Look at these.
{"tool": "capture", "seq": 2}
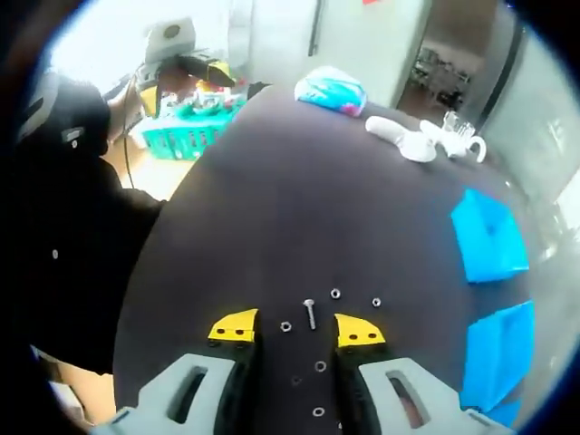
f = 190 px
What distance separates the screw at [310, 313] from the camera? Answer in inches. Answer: Approximately 5.6 inches
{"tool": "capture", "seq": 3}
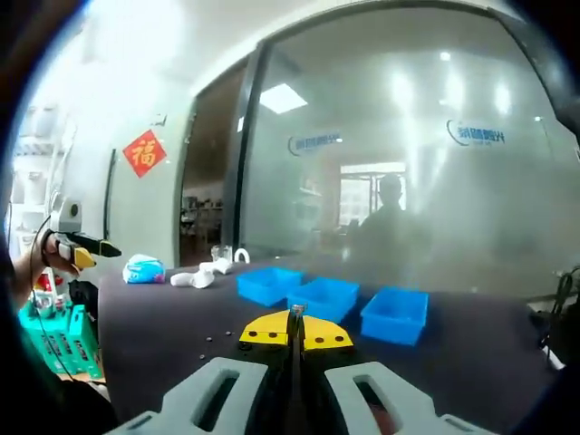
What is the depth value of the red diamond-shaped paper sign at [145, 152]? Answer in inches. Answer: Approximately 46.2 inches
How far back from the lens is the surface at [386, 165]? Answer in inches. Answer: Approximately 22.4 inches
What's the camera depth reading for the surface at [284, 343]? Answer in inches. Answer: Approximately 2.7 inches
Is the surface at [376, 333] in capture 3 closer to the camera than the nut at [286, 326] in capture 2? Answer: No
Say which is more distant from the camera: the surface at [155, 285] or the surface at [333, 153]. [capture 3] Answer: The surface at [333, 153]
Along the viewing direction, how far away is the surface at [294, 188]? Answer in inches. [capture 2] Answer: Approximately 8.2 inches
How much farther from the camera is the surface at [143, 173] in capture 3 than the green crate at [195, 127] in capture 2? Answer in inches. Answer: 8.1 inches
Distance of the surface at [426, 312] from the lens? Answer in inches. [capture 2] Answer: Approximately 5.8 inches
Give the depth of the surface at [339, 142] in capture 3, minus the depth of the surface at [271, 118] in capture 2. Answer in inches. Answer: 14.6 inches
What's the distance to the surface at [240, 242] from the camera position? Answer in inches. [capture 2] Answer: Approximately 6.7 inches
